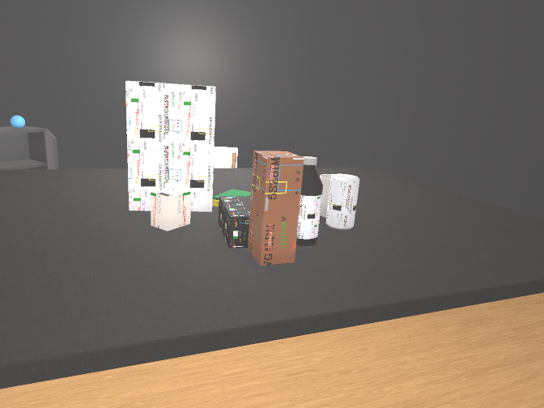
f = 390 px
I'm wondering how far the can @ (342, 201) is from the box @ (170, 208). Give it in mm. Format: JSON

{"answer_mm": 386}

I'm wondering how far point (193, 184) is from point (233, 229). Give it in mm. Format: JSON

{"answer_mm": 257}

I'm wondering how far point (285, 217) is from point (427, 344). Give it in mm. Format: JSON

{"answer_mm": 1710}

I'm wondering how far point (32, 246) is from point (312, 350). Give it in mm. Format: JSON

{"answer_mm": 1512}

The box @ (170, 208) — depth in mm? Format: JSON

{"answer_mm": 826}

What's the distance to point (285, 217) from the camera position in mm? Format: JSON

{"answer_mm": 690}

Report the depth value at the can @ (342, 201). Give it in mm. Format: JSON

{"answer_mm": 908}

